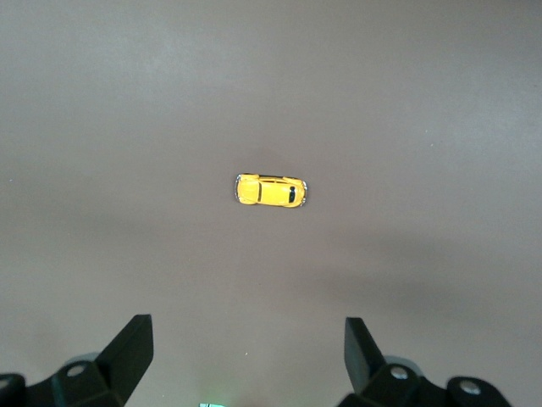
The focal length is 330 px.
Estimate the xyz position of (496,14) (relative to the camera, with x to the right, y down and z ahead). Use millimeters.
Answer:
(321, -273, 467)

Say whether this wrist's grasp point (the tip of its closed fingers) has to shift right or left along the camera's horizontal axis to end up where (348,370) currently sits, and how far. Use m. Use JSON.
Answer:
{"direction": "right", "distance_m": 0.044}

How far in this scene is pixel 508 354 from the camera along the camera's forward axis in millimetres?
573

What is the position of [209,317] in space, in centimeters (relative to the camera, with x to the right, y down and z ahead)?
(-11.5, 20.4, 59.3)

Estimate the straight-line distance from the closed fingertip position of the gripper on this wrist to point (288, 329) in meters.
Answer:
0.457

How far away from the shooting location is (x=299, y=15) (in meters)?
0.482

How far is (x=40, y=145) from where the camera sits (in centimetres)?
54.5

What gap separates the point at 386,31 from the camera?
47.9 cm

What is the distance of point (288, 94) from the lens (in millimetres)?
506

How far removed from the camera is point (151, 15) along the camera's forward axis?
49.4 cm

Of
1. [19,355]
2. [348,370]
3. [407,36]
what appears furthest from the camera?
[19,355]

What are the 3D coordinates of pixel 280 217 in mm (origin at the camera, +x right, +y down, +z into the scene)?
(13, 21, 548)

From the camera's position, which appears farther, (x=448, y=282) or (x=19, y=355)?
(x=19, y=355)

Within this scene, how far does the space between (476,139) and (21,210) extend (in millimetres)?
768

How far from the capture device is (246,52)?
0.497 metres

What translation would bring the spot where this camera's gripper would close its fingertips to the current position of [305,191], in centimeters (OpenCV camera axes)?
(6.2, -8.1, 35.9)

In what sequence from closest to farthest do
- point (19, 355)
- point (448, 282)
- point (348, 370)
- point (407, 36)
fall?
point (348, 370)
point (407, 36)
point (448, 282)
point (19, 355)

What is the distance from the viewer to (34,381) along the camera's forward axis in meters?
0.644

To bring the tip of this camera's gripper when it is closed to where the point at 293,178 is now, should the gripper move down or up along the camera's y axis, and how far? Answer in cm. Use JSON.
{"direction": "up", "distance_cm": 10.2}

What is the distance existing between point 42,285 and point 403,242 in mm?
650

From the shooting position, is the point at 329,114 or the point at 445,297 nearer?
the point at 329,114

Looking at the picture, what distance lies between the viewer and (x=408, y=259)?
548mm

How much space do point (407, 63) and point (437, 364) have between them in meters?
0.517

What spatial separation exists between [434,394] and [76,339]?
698 mm

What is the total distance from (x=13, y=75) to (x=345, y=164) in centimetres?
55.2

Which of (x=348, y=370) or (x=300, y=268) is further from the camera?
(x=300, y=268)

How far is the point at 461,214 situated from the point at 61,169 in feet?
2.199
